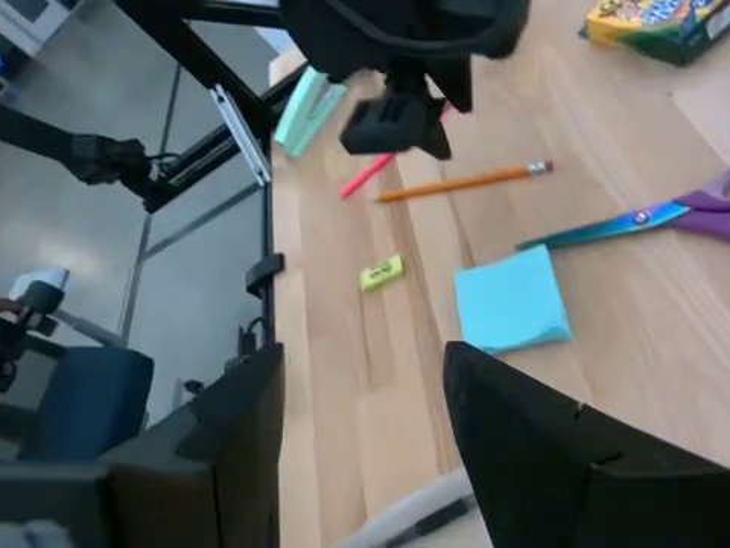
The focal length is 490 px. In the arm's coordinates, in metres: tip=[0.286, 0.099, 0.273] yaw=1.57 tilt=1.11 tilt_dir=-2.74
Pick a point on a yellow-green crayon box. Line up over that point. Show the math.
Yellow-green crayon box: pixel (669, 29)
Where the gripper would land: (628, 519)
Gap right in the picture ≈ 0.146 m
Gap up in the picture ≈ 0.335 m
Picture right, in the arm's axes = (cos(yaw), sin(yaw)) = (cos(1.57), sin(1.57)) = (0.001, 1.000)
Picture up, in the arm's axes = (-sin(yaw), cos(yaw)) = (-1.000, 0.001)
Move = gap right × picture right + gap up × picture up = 0.146 × (0.001, 1.000) + 0.335 × (-1.000, 0.001) = (-0.335, 0.146) m
New position = tip + move = (0.286, 0.099) + (-0.335, 0.146) = (-0.049, 0.245) m
Distance to move = √((-0.335)² + 0.146²) = 0.365 m
Lined up before moving (within 0.02 m)? 0.365 ≥ 0.02, so no
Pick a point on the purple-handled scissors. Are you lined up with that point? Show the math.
Purple-handled scissors: pixel (710, 213)
Where the gripper would land: (628, 519)
Gap right in the picture ≈ 0.109 m
Gap up in the picture ≈ 0.176 m
Picture right, in the arm's axes = (cos(yaw), sin(yaw)) = (cos(1.57), sin(1.57)) = (0.001, 1.000)
Picture up, in the arm's axes = (-sin(yaw), cos(yaw)) = (-1.000, 0.001)
Move = gap right × picture right + gap up × picture up = 0.109 × (0.001, 1.000) + 0.176 × (-1.000, 0.001) = (-0.176, 0.109) m
New position = tip + move = (0.286, 0.099) + (-0.176, 0.109) = (0.110, 0.208) m
Distance to move = √((-0.176)² + 0.109²) = 0.207 m
Lined up (within 0.02 m)? 0.207 ≥ 0.02, so no
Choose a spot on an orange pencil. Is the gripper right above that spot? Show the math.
Orange pencil: pixel (537, 168)
Where the gripper would land: (628, 519)
Gap right in the picture ≈ 0.020 m (as if seen from straight overhead; perspective puts the point's pixel left of the landing spot)
Gap up in the picture ≈ 0.279 m
Picture right, in the arm's axes = (cos(yaw), sin(yaw)) = (cos(1.57), sin(1.57)) = (0.001, 1.000)
Picture up, in the arm's axes = (-sin(yaw), cos(yaw)) = (-1.000, 0.001)
Move = gap right × picture right + gap up × picture up = 0.020 × (0.001, 1.000) + 0.279 × (-1.000, 0.001) = (-0.279, 0.020) m
New position = tip + move = (0.286, 0.099) + (-0.279, 0.020) = (0.007, 0.119) m
Distance to move = √((-0.279)² + 0.020²) = 0.280 m
Lined up (within 0.02 m)? 0.280 ≥ 0.02, so no
